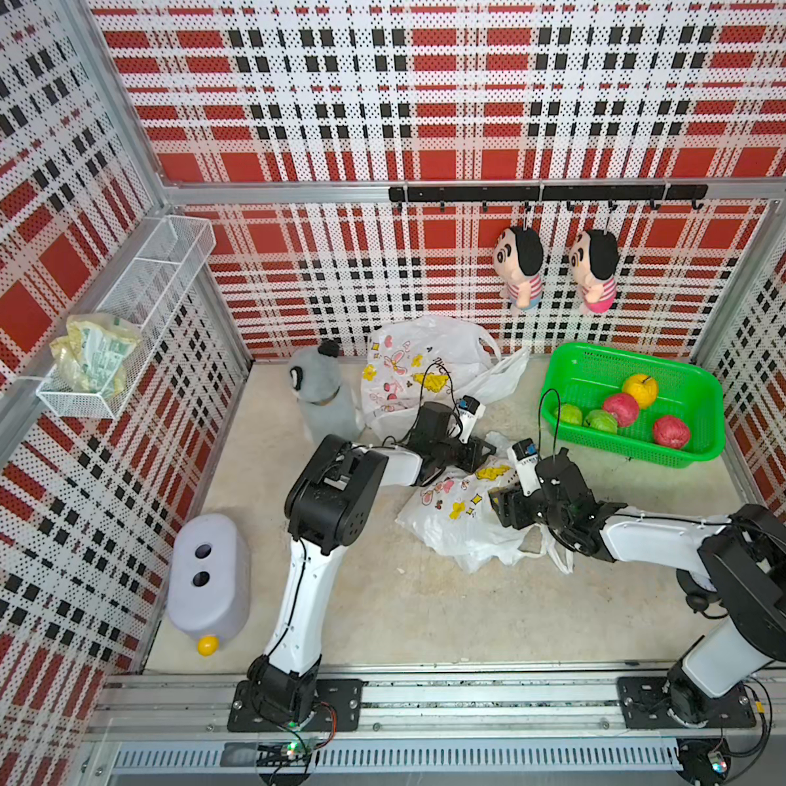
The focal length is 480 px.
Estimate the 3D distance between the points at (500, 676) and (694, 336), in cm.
93.4
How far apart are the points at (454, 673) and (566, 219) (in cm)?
88.2
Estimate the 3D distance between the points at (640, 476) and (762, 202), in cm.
60.0
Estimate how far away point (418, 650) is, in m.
0.807
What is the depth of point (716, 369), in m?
1.217
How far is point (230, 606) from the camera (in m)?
0.752
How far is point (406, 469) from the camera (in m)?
0.800
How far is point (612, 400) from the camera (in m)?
1.056
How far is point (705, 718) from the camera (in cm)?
68.5
